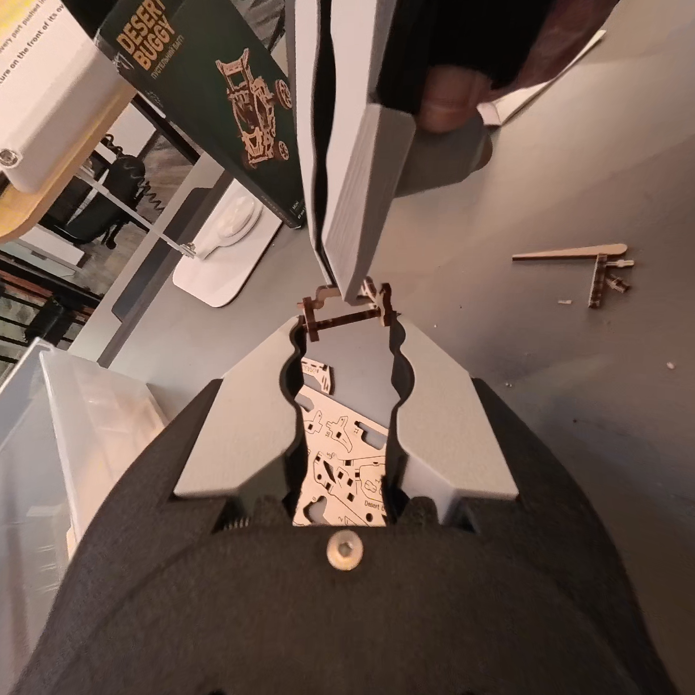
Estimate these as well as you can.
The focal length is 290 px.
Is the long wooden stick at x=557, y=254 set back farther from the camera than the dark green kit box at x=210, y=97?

No.

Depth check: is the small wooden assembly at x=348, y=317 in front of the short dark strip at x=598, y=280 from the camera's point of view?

Yes.

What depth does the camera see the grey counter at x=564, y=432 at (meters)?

Roughly 0.143 m.

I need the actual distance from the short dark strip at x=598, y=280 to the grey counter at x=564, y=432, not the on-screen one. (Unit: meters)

Roughly 0.082 m.

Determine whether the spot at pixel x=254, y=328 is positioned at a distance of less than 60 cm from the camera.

Yes.

